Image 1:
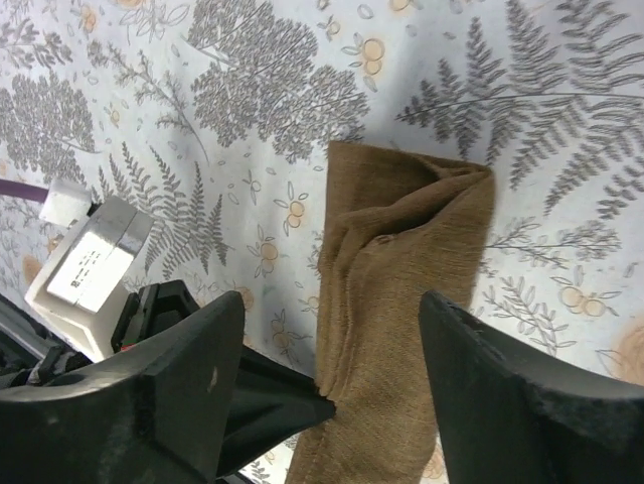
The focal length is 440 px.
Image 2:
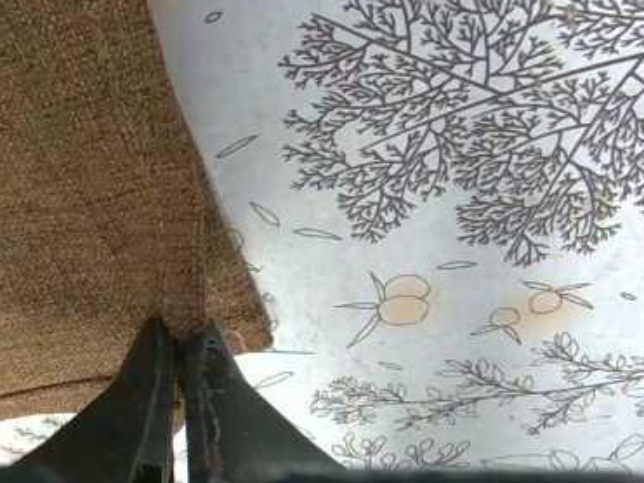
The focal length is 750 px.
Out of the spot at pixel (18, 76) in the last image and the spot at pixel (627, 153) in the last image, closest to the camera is the spot at pixel (18, 76) in the last image.
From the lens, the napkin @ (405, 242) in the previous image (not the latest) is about 20.4 centimeters away.
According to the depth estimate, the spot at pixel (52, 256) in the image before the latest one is 18.3 centimeters from the camera.
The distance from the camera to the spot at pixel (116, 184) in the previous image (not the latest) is 33.6 centimeters.
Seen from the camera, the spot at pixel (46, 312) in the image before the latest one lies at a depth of 18.1 centimeters.
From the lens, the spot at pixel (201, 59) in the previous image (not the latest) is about 26.7 centimeters away.
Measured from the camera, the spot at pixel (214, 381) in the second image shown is 10.6 centimeters away.
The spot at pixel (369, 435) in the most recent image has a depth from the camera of 20.1 centimeters.
